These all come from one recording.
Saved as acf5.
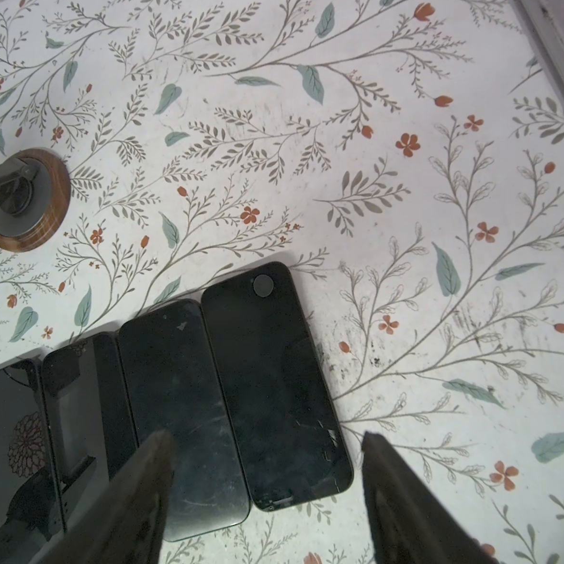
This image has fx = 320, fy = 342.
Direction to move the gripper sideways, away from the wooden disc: right.
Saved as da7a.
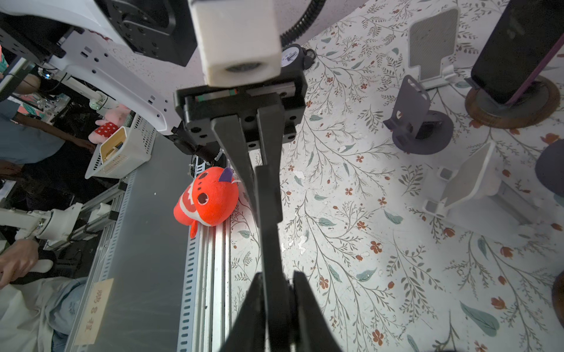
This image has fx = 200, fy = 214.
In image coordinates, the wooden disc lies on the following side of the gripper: right.
